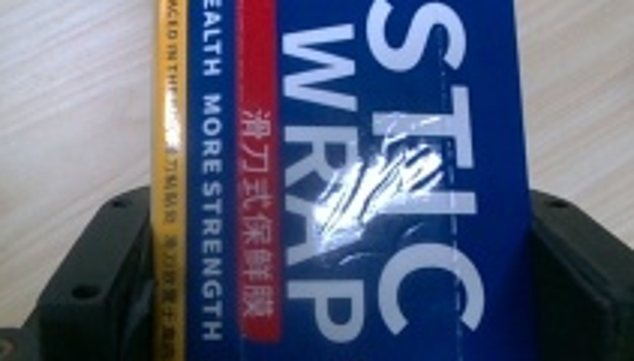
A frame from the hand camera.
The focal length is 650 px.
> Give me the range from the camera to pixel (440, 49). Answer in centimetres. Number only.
9.7
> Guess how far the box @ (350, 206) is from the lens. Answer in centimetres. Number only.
8.9
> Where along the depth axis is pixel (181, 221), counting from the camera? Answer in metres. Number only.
0.086
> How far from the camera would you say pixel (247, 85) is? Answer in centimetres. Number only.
9.1
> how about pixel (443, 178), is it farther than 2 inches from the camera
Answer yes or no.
yes
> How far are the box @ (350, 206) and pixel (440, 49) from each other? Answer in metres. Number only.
0.027
